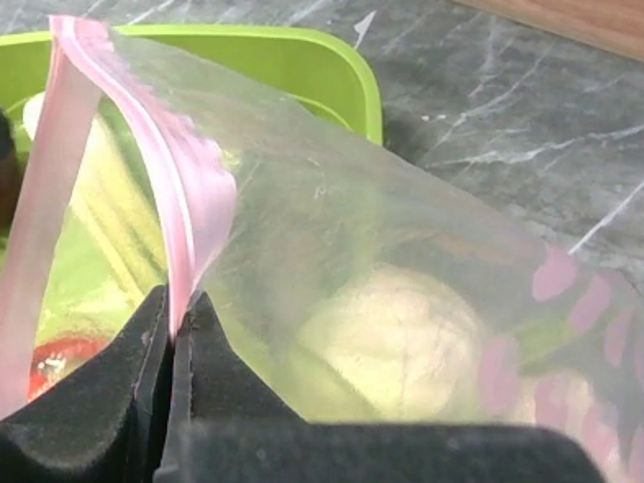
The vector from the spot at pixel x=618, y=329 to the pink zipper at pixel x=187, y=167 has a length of 335 millimeters.
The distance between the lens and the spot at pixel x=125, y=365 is 95 millimeters.
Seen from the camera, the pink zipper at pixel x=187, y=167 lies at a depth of 125 millimeters.
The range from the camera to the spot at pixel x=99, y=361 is 97 millimeters.
